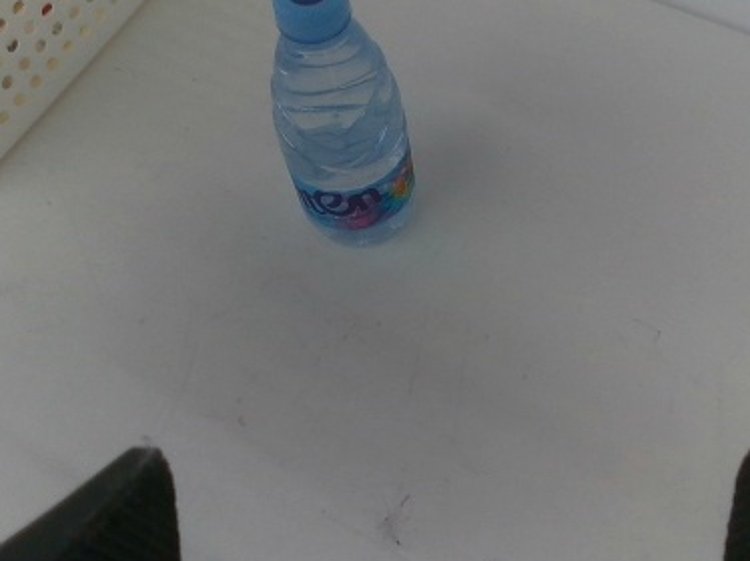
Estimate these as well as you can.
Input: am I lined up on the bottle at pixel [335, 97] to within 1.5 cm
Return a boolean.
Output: false
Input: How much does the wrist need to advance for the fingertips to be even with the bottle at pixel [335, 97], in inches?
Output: 12.6 in
